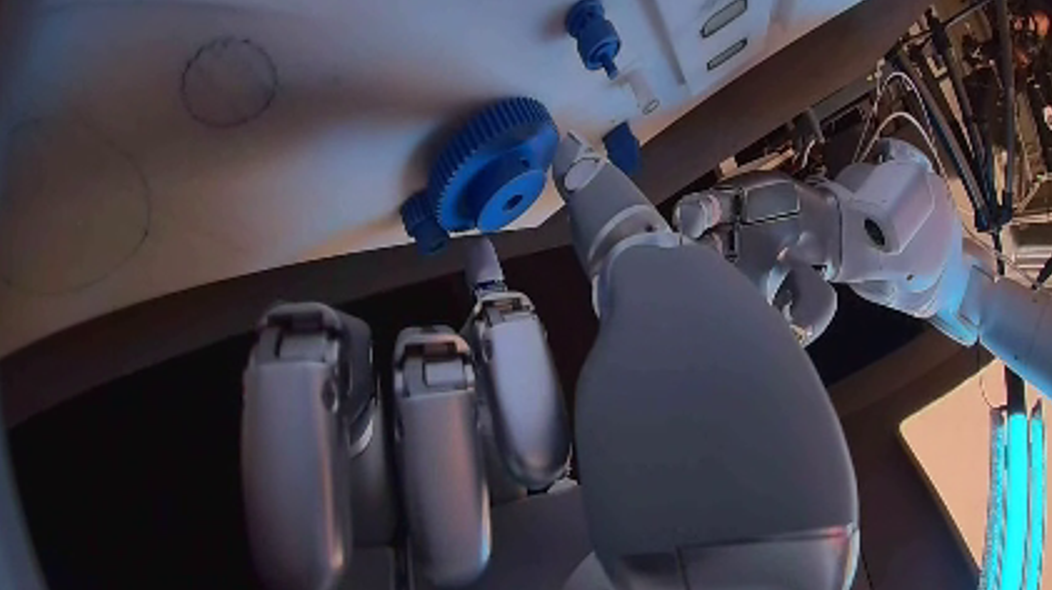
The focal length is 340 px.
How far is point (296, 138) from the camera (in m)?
0.071
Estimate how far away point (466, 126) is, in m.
0.114
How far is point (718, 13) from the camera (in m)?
0.112
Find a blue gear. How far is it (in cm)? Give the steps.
Location: (493, 168)
Opposite edges: (439, 223), (548, 113)
Apparent span = sqrt((548 - 439)^2 + (223 - 113)^2) = 155 px
Physical span ≈ 5.7 cm
Depth = focal length * physical span / apparent span = 340 * 5.7 / 155 = 12.5 cm
